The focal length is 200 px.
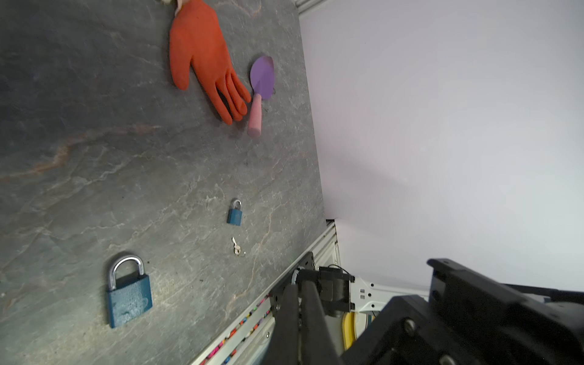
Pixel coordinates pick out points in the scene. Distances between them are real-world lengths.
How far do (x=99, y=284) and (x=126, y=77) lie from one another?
217 mm

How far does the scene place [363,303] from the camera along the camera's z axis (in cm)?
40.6

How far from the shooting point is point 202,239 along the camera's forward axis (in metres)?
0.311

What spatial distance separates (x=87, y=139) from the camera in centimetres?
21.0

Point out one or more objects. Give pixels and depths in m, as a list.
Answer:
- small key (235, 246): 0.363 m

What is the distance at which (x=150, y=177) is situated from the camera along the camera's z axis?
257 millimetres

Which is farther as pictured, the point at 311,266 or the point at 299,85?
the point at 299,85

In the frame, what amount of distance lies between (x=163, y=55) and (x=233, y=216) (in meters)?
0.244

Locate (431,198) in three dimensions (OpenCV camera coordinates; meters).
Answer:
(0.414, 0.054, 0.628)

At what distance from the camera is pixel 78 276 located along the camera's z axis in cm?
19.6

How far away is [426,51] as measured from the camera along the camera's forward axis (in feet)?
1.895

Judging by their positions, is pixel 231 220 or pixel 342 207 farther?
pixel 342 207

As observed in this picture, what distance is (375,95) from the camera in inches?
25.70

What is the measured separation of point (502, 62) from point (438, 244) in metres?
0.485

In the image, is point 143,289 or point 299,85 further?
point 299,85

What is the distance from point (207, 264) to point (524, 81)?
0.799 metres

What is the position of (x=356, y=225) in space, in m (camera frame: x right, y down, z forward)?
(0.222, 0.155, 0.747)

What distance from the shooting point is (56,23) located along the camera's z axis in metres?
0.199
